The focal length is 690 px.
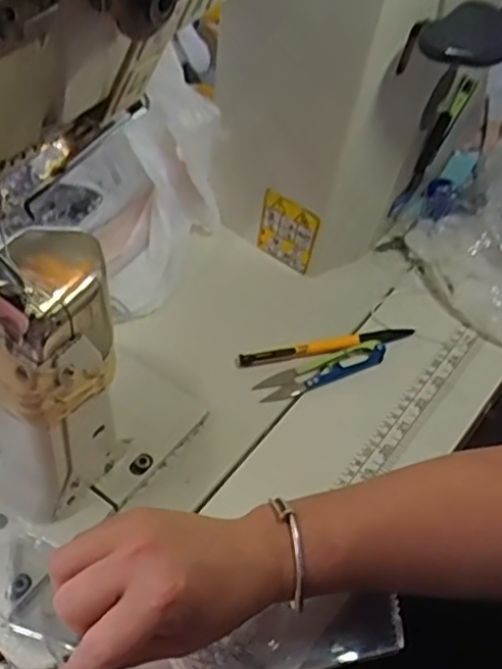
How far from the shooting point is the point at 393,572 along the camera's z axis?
355 mm

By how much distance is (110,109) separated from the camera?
28.4cm

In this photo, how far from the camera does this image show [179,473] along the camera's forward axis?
464 mm

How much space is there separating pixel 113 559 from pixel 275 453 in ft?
1.30

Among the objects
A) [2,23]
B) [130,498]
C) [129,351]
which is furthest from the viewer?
[129,351]

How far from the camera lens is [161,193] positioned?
1.961ft

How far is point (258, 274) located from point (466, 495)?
11.92 inches

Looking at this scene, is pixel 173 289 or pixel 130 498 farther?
pixel 173 289

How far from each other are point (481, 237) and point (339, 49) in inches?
6.81

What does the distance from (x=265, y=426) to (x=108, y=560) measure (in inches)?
8.39

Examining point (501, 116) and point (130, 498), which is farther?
point (501, 116)

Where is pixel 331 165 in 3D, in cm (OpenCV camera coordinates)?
(5.8, -12.1, 56.1)

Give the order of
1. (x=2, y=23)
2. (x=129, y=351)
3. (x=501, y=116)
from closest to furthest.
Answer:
(x=2, y=23) < (x=129, y=351) < (x=501, y=116)

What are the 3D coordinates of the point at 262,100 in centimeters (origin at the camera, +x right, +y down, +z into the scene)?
(0.6, -16.1, 54.0)

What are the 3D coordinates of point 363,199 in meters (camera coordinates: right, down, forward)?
(0.088, -0.102, 0.594)

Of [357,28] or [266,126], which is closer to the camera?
[357,28]

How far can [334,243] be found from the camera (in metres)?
0.63

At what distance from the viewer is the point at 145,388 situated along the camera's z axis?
20.51 inches

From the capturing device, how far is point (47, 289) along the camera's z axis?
32.2 cm

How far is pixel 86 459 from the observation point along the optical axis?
44.2cm

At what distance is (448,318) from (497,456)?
0.655ft

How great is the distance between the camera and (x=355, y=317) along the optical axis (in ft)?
1.97

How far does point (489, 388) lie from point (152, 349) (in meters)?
0.27
